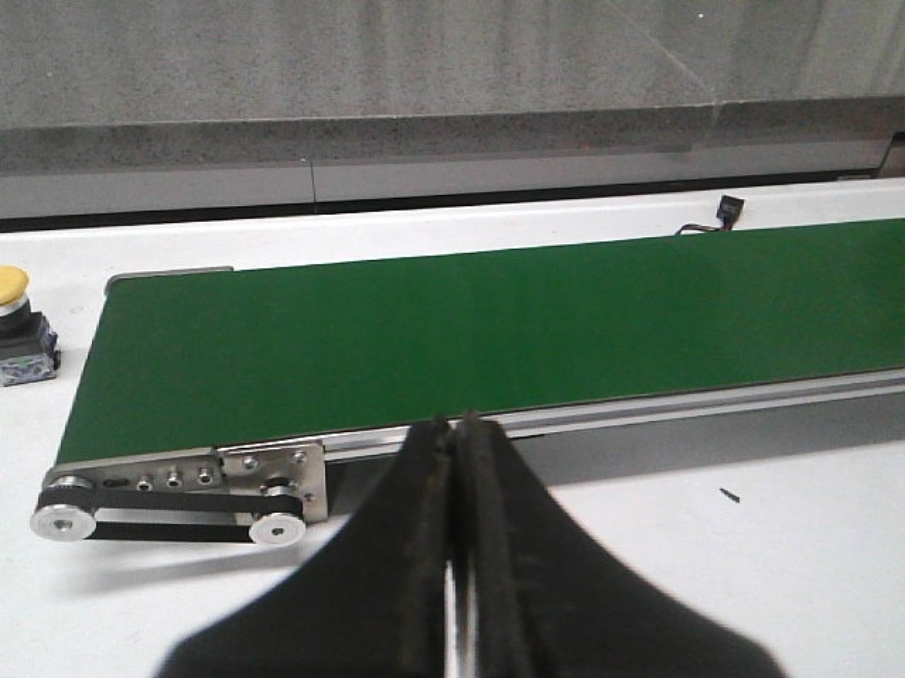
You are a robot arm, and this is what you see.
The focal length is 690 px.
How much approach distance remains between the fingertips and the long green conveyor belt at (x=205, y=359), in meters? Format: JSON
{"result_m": 0.272}
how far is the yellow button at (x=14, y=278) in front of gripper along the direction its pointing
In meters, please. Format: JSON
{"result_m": 0.329}
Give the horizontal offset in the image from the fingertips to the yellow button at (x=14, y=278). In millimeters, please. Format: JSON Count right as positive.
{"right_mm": -272}
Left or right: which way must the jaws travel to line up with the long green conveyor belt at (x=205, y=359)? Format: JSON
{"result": "left"}
